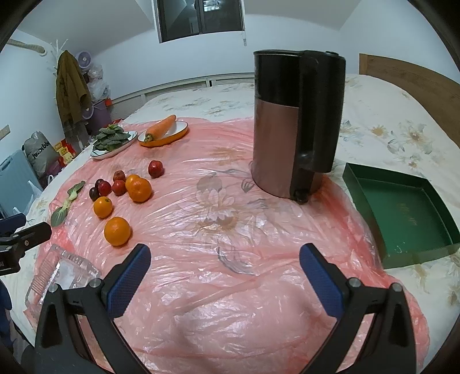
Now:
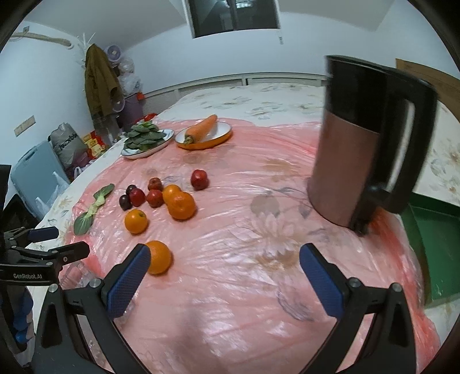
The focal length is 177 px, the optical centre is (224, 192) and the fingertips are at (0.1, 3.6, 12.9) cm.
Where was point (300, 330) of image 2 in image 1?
[239, 281]
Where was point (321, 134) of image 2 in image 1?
[255, 119]
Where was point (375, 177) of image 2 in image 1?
[303, 148]
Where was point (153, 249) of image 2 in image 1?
[115, 223]
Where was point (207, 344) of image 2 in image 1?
[156, 295]
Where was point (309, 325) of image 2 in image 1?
[248, 277]
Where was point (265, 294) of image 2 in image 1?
[206, 252]
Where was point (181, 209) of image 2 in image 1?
[138, 192]
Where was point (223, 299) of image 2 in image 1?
[170, 256]
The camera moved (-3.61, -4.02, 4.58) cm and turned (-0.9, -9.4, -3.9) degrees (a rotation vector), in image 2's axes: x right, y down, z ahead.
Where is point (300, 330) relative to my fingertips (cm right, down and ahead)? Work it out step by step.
In image 1: (239, 281)
Lens distortion: too large to triangulate
Depth by eye ~ 11.9 cm
Right of the camera ~ 7.2 cm
Down from the camera ~ 13.0 cm
Offset = (right, down, depth) - fingertips = (7.2, 13.0, 11.9) - (0.1, 3.6, 12.9) = (7.1, 9.4, -1.0) cm
Is that point where the fingertips would close? no
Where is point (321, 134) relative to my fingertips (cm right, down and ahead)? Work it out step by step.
In image 1: (255, 119)
Lens distortion: too large to triangulate
Depth by eye ~ 22.7 cm
Right of the camera ~ 14.4 cm
Down from the camera ~ -8.8 cm
Offset = (right, down, depth) - fingertips = (14.4, -8.8, 22.7) - (0.1, 3.6, 12.9) = (14.3, -12.4, 9.8) cm
Is that point where the fingertips would close? no
